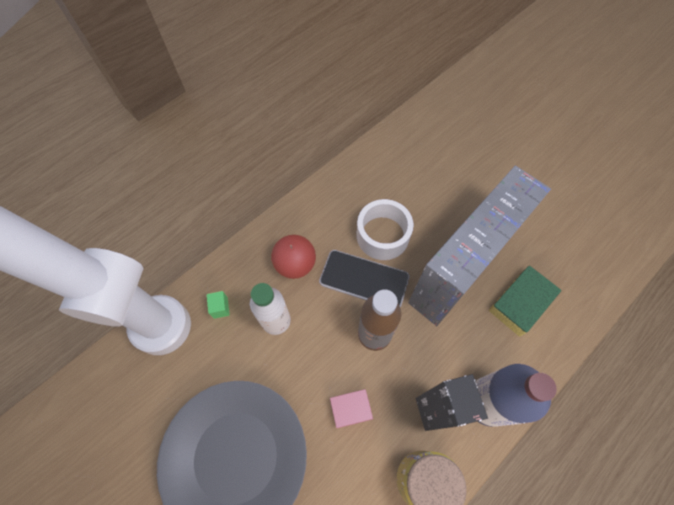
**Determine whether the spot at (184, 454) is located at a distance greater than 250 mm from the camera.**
Yes.

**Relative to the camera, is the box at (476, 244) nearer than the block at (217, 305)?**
Yes.

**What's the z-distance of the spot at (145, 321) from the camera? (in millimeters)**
596 mm.

